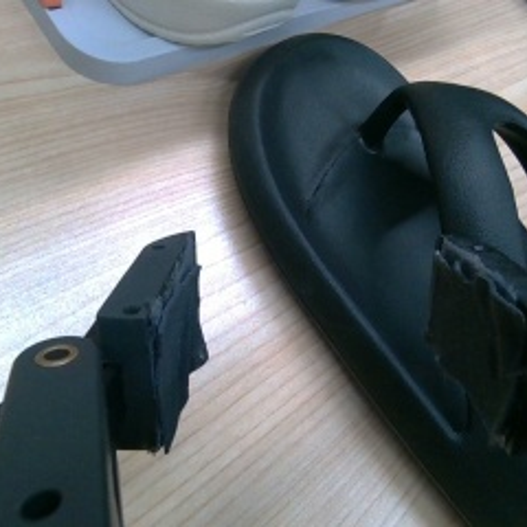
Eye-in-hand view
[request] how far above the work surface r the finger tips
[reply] roughly 6.6 centimetres
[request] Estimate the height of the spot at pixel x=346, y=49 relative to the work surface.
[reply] roughly 1.8 centimetres
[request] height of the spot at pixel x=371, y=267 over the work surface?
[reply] roughly 1.8 centimetres
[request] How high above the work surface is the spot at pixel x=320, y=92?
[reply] roughly 1.7 centimetres
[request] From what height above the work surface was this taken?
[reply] roughly 15.9 centimetres
